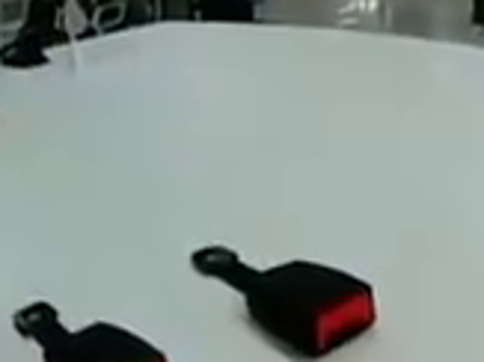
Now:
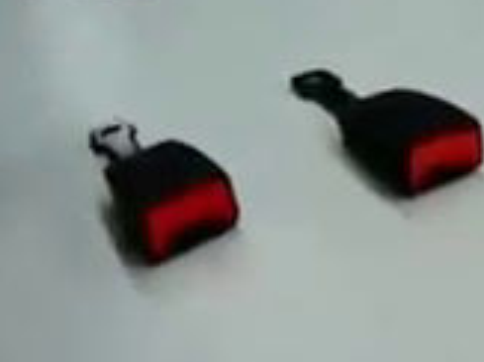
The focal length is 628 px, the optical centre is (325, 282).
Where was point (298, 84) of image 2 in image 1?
[198, 260]
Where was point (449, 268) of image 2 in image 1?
out of view
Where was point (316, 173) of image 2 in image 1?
[229, 342]
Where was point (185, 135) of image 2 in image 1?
[112, 318]
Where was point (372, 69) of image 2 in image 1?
[260, 239]
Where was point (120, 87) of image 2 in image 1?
[28, 266]
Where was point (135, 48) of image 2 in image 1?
[33, 225]
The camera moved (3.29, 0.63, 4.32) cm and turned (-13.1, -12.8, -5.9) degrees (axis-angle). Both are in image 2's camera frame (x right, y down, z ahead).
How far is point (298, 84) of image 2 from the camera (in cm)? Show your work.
In image 1: (198, 260)
Lens distortion: too large to triangulate
Estimated depth ~ 39.5 cm
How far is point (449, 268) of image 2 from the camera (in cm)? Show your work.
In image 1: out of view, so can't triangulate
Estimated depth ~ 26.2 cm
